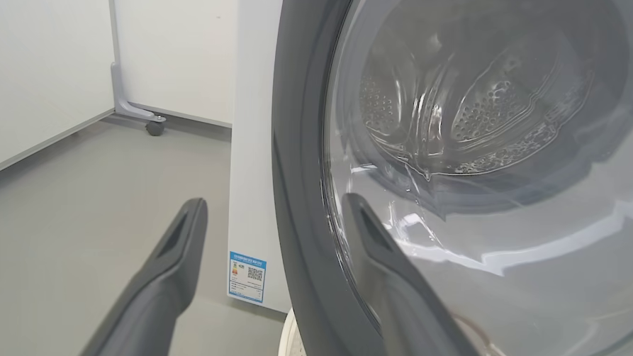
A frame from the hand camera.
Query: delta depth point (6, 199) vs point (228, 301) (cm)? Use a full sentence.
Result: Point (6, 199) sits deeper in the scene than point (228, 301), by 10.3 cm.
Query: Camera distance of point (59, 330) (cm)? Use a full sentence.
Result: Point (59, 330) is at a depth of 52.6 cm.
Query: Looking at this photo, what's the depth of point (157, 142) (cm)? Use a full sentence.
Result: The picture puts point (157, 142) at a depth of 114.0 cm.
